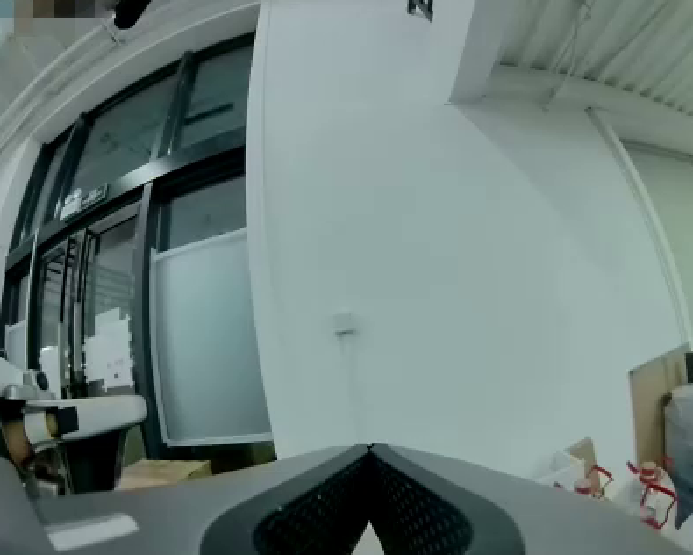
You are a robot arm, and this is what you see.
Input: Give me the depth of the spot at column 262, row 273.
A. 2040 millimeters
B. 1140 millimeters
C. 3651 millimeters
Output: B
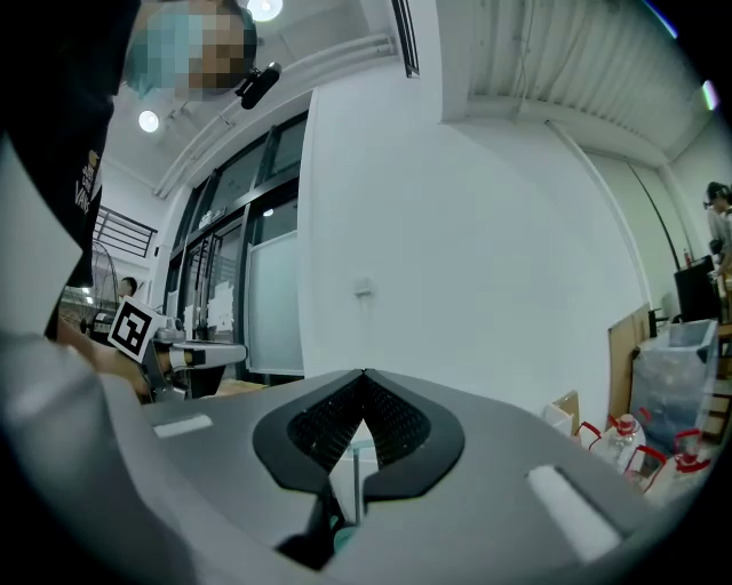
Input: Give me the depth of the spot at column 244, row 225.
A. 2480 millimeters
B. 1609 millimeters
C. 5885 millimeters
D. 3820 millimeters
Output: B
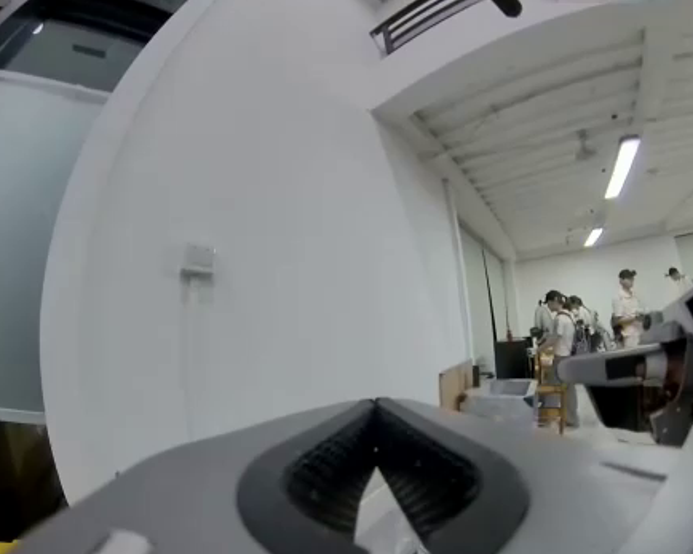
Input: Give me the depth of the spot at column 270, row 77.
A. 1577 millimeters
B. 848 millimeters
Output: B
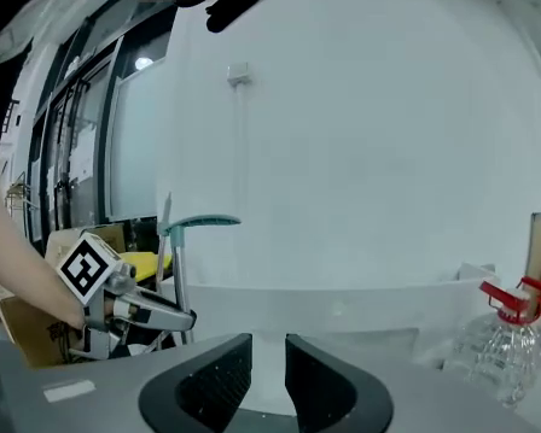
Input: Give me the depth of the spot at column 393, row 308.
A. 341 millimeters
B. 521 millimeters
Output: A
